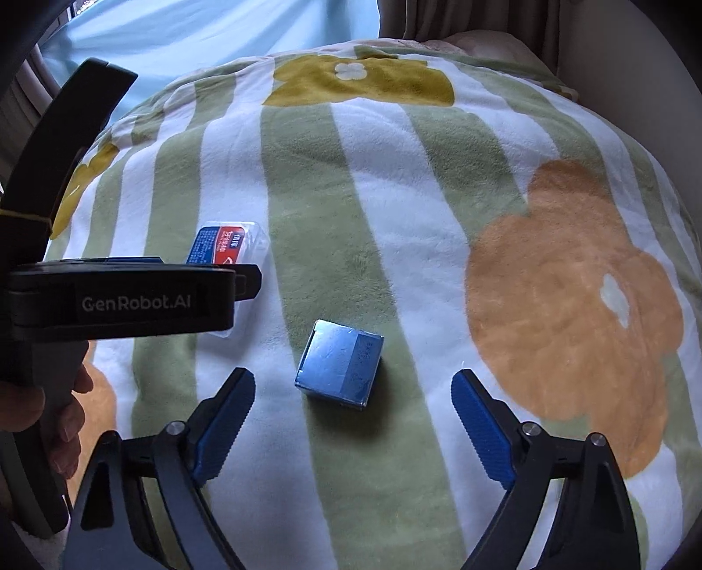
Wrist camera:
With the gripper opened to 2.9in, will the small blue cube box @ <338, 364> fit between the fingers? True or false? True.
Compare the depth of the small blue cube box @ <338, 364> and the blanket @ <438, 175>. Which is farther? Use a full sentence. Of the small blue cube box @ <338, 364> and the blanket, the more distant from the viewpoint is the blanket.
What is the Euclidean distance between the blanket and the floss box @ <228, 244>? Tell me briefly. From the blanket to the floss box @ <228, 244> it is 6.6in.
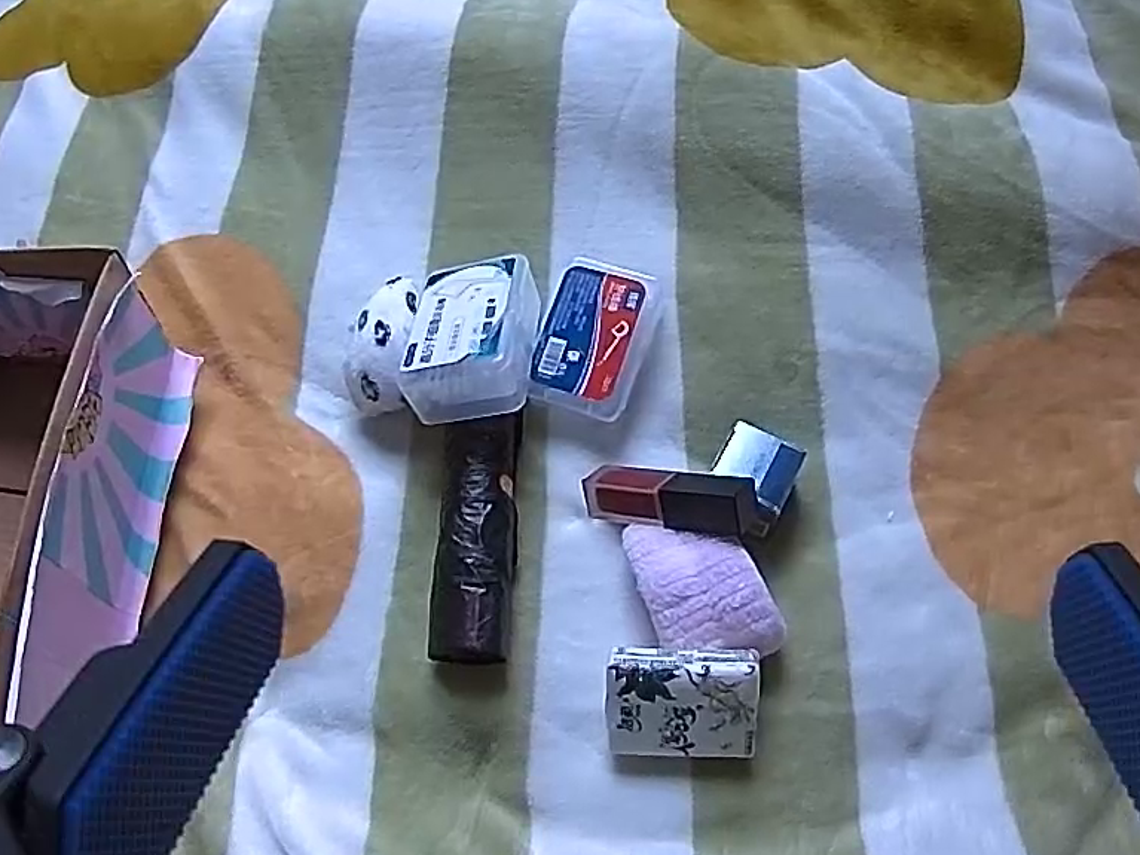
With the gripper opened to 5in, will the blue-and-red card case fit between the fingers? True or false? True.
Compare the depth of the pink cloth and the blue-and-red card case. Which is farther? Use a full sentence. Of the pink cloth and the blue-and-red card case, the more distant from the viewpoint is the blue-and-red card case.
What is the Euclidean distance between the black roll @ <477, 543> and the pink cloth @ <703, 588>? Use a full sentence. From the black roll @ <477, 543> to the pink cloth it is 4.1in.
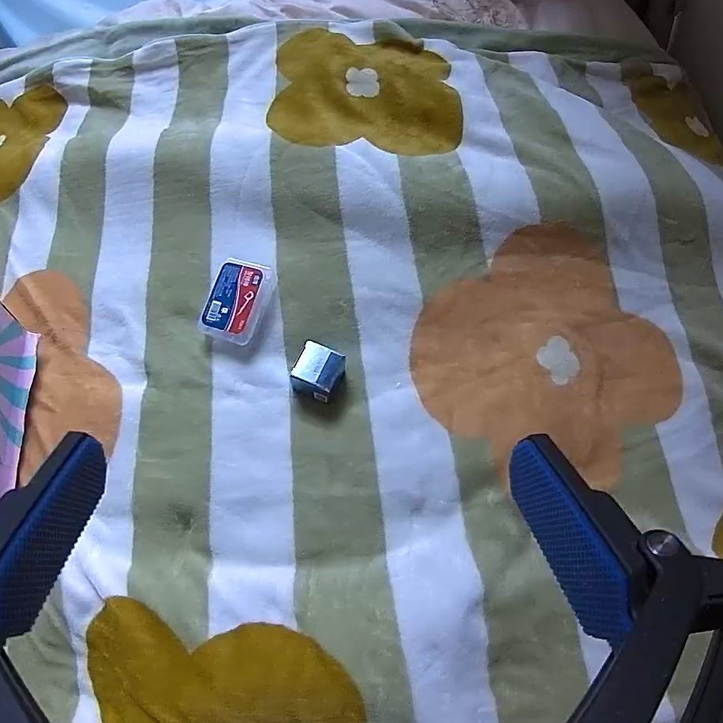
With the gripper opened to 1.5in, will the flat plastic case fit between the fingers? True or false? False.
What is the Euclidean distance between the flat plastic case @ <237, 301> and the flowered blanket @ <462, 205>? Use a full sentence. From the flat plastic case to the flowered blanket it is 9.6in.
